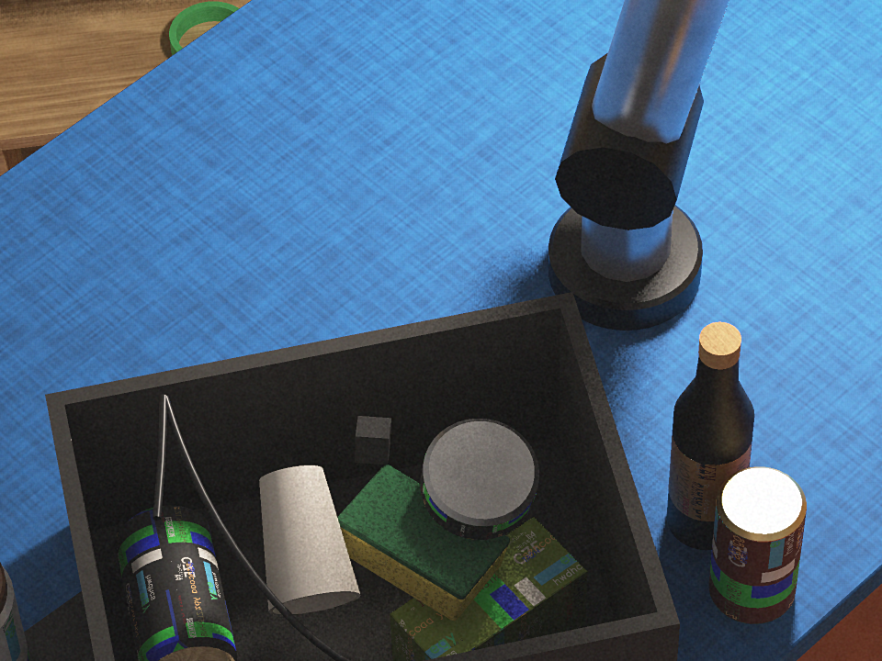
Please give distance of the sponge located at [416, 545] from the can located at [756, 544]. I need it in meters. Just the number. 0.25
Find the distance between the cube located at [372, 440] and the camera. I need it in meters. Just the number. 2.28
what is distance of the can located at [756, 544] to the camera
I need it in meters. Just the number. 2.26
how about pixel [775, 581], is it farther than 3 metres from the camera No
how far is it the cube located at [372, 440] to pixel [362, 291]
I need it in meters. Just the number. 0.29
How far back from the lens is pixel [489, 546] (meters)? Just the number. 2.26
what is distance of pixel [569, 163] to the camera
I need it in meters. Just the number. 2.38
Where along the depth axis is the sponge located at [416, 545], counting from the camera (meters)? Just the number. 2.25
